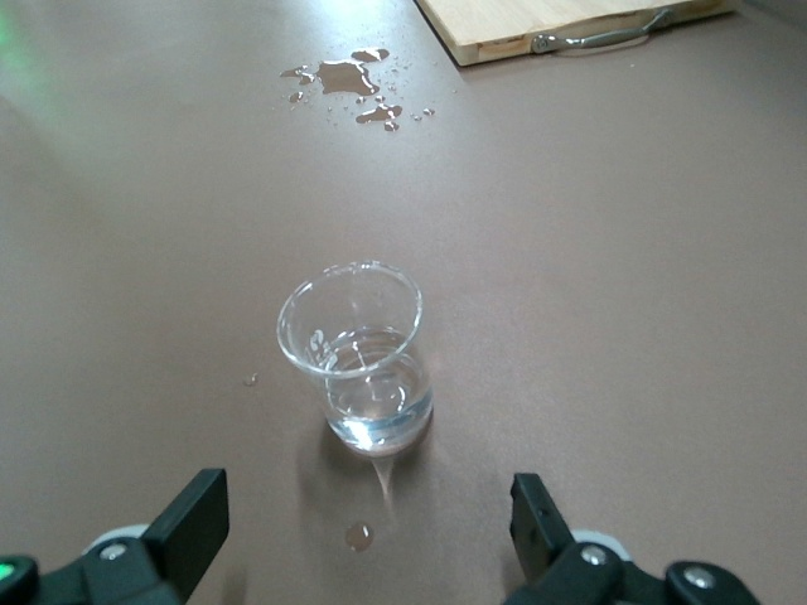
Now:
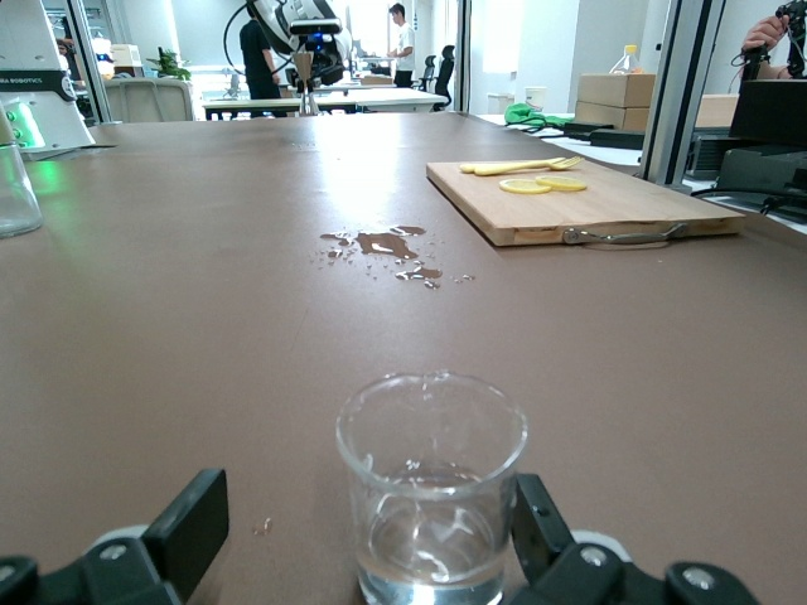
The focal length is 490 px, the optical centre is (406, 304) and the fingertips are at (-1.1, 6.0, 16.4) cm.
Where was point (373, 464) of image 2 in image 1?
[323, 334]
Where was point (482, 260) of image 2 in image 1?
[444, 86]
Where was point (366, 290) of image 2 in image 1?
[327, 142]
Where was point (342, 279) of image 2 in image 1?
[303, 130]
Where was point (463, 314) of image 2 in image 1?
[420, 159]
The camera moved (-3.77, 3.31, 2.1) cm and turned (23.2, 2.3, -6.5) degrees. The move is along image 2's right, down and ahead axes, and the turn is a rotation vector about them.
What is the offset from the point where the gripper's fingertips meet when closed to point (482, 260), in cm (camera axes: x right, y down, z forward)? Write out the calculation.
Match in image 1: (444, 86)
Lens distortion: small
Corrected for the turn = (444, 86) rotated by (-23.2, -2.3, 6.5) degrees = (433, 301)
Disparity in x = 433 − 482 = -49 px
Pixels from centre = 433 − 406 = 27 px
Depth = (focal length × move right − pixels from centre × move ahead) ÷ disparity = (490 × (-3.77) − 27 × 2.1) ÷ (-49) = (-1847.3 − 56.7) ÷ (-49) = -1904 ÷ (-49) = 38.9 cm
Right of the camera = (x − centre x) × depth ÷ focal length = (482 − 406) × 38.9 ÷ 490 = 6.0 cm
Down from the camera = (y − centre y) × depth ÷ focal length = (260 − 304) × 38.9 ÷ 490 = -3.5 cm
Offset = (right, down, depth) − fingertips = (6.0, -3.5, 38.9) − (-1.1, 6.0, 16.4) = (7.1, -9.5, 22.5) cm
Between the fingers? no
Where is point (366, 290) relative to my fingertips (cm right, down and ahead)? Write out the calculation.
Match in image 1: (327, 142)
Lens distortion: small
Corrected for the turn = (327, 142) rotated by (-23.2, -2.3, 6.5) degrees = (318, 337)
Disparity in x = 318 − 366 = -48 px
Pixels from centre = 318 − 406 = -88 px
Depth = (focal length × move right − pixels from centre × move ahead) ÷ disparity = (490 × (-3.77) − (-88) × 2.1) ÷ (-48) = (-1847.3 − (-184.8)) ÷ (-48) = -1662.5 ÷ (-48) = 34.6 cm
Right of the camera = (x − centre x) × depth ÷ focal length = (366 − 406) × 34.6 ÷ 490 = -2.8 cm
Down from the camera = (y − centre y) × depth ÷ focal length = (290 − 304) × 34.6 ÷ 490 = -1.0 cm
Offset = (right, down, depth) − fingertips = (-2.8, -1.0, 34.6) − (-1.1, 6.0, 16.4) = (-1.7, -7.0, 18.2) cm
Between the fingers? no
